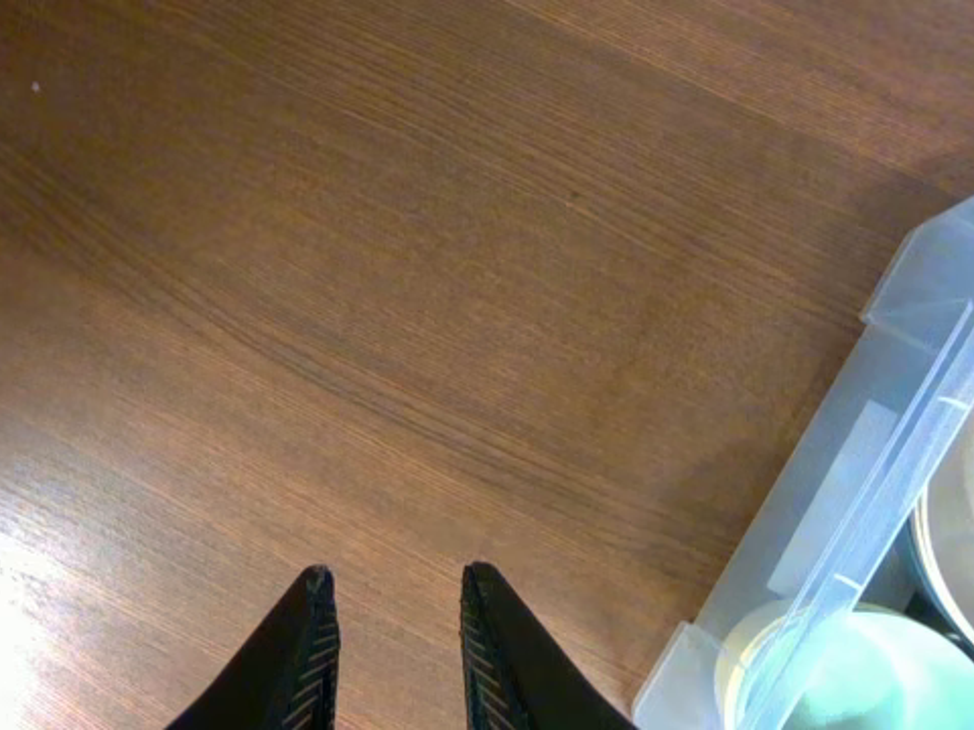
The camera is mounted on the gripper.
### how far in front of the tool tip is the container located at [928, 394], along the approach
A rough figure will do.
approx. 17 centimetres

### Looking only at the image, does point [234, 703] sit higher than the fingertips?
no

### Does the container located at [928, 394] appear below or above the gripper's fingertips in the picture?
above

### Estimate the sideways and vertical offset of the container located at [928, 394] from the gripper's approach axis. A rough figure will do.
right by 22 centimetres; down by 6 centimetres

